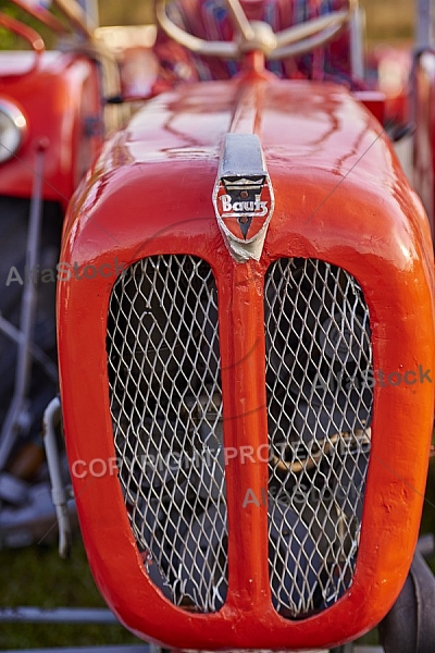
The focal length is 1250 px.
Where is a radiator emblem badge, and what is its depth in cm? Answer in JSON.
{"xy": [243, 196], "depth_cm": 141.4}
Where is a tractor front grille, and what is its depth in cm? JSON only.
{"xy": [195, 428], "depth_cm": 153.9}
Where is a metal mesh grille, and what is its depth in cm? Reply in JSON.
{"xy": [172, 422], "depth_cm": 154.7}
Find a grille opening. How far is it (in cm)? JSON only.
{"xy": [317, 431], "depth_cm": 153.8}
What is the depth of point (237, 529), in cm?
149.8
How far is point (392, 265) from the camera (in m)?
1.46
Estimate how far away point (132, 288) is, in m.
1.50
